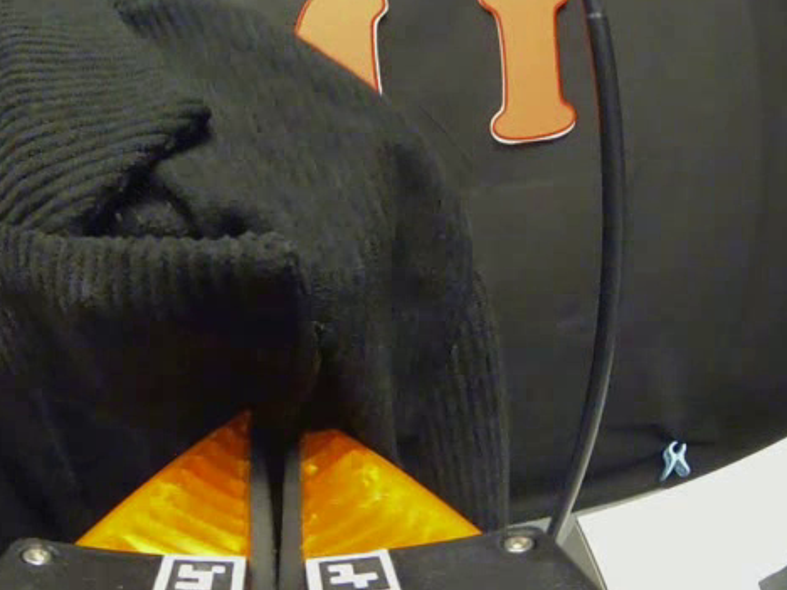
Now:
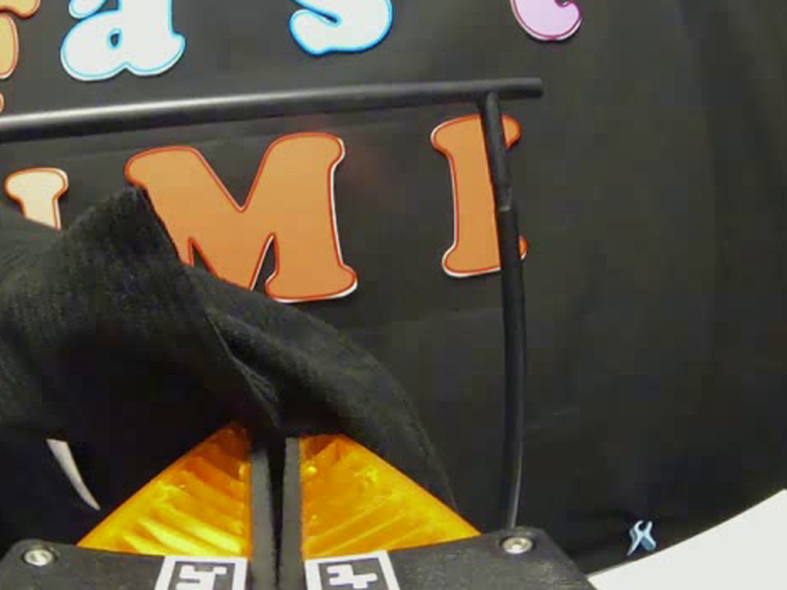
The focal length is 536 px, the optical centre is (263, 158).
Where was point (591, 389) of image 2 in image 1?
[639, 278]
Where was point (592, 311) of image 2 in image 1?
[642, 194]
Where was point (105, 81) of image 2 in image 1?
out of view
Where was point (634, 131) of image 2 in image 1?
[679, 12]
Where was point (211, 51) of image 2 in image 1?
out of view
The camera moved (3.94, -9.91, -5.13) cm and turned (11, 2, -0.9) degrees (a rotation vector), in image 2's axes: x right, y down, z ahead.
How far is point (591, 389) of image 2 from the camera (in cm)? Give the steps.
In image 1: (639, 278)
Lens distortion: too large to triangulate
Depth ≈ 88.1 cm
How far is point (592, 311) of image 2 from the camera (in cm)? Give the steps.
In image 1: (642, 194)
Lens distortion: too large to triangulate
Depth ≈ 90.6 cm
